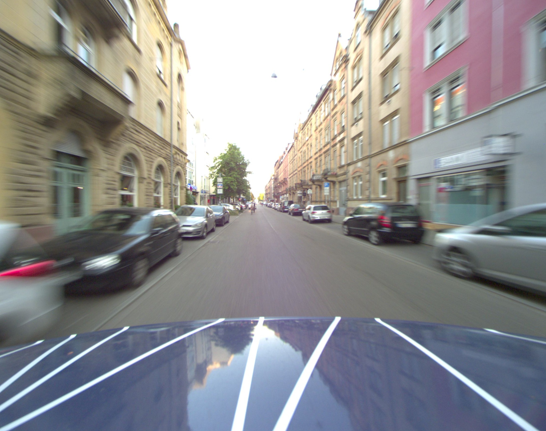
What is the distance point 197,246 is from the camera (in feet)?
29.1

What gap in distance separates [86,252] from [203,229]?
5.70 m

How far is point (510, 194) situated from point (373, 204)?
955 centimetres

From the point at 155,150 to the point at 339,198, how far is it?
19127mm

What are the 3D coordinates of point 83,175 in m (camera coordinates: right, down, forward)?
(-6.97, -1.48, 7.85)

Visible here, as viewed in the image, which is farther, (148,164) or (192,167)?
(192,167)

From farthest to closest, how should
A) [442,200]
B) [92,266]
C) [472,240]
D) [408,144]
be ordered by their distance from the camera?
[408,144], [442,200], [472,240], [92,266]

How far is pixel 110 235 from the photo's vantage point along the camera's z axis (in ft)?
17.9

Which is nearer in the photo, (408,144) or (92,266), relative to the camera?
(92,266)

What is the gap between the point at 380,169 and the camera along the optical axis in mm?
16717

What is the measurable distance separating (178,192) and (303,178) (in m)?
29.6

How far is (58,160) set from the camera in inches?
268

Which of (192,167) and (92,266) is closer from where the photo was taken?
(92,266)

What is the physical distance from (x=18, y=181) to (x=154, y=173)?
7602mm

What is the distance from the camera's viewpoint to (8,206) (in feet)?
16.6

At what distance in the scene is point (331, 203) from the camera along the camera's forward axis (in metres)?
27.7

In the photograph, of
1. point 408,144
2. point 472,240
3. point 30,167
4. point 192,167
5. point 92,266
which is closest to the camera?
point 92,266

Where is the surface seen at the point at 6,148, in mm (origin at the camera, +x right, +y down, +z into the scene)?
(-6331, -1592, 4948)

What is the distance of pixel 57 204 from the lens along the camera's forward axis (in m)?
6.87

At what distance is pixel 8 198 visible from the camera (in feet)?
16.6

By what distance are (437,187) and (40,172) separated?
52.0 ft

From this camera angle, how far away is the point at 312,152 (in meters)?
36.1

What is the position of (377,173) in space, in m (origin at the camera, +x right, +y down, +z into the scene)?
(7.75, -3.19, 17.05)
